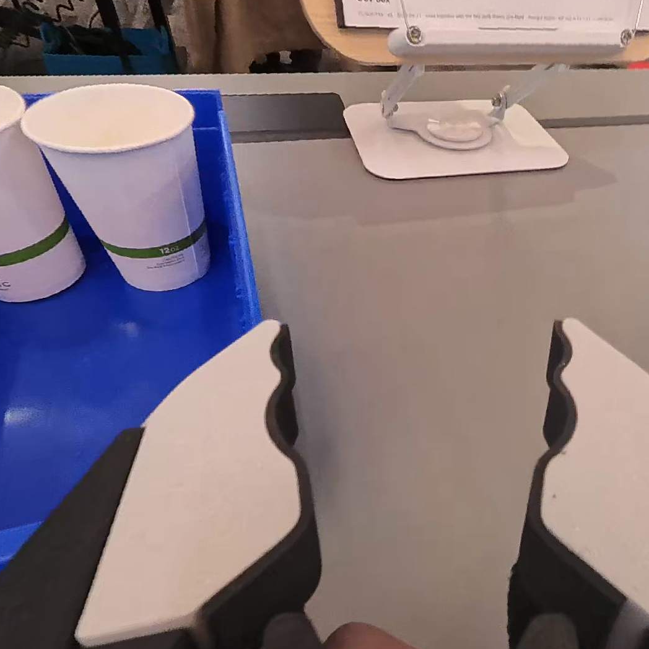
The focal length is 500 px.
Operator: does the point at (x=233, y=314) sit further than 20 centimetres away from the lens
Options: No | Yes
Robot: Yes
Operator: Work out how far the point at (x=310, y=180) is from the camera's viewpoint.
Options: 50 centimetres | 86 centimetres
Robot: 50 centimetres
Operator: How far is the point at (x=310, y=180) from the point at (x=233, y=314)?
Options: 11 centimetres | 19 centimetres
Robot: 19 centimetres
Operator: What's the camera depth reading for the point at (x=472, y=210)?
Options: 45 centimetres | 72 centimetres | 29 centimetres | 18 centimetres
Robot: 45 centimetres
